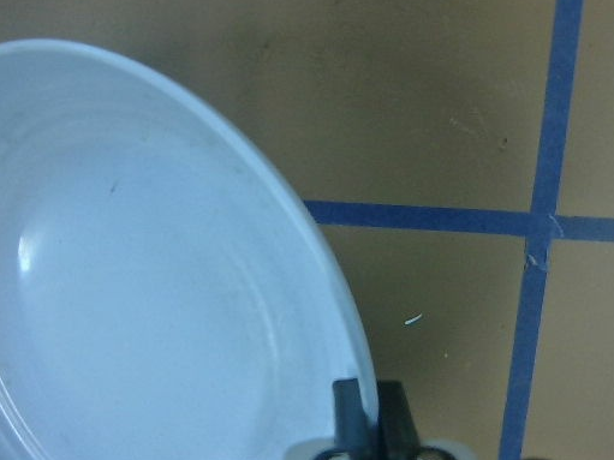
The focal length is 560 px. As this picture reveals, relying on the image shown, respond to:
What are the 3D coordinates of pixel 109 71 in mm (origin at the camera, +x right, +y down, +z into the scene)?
(-61, -50, 175)

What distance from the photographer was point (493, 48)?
8.16 inches

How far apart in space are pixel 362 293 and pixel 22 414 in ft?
0.469

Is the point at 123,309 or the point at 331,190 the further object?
the point at 331,190

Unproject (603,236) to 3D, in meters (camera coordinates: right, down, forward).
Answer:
(0.119, 0.002, 0.219)

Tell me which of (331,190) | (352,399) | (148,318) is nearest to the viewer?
(352,399)

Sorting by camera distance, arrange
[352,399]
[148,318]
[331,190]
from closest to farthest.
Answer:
[352,399]
[148,318]
[331,190]

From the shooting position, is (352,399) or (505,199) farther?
(505,199)

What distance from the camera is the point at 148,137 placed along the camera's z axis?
0.616 feet

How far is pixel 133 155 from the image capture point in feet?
0.625

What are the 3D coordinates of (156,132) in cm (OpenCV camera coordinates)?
(-5.0, -3.2, 18.7)

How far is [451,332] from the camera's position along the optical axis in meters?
0.237

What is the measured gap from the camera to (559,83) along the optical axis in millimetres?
207

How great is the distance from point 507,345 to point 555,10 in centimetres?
13.5

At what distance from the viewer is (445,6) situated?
20.6 cm

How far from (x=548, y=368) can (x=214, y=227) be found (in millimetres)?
153

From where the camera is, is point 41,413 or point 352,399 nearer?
point 352,399

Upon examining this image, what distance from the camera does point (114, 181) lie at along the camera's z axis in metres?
0.195

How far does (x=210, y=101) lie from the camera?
0.225m

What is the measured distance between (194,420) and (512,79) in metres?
0.176

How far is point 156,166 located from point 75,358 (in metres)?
0.087

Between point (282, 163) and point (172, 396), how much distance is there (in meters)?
0.099

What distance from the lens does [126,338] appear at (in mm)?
211
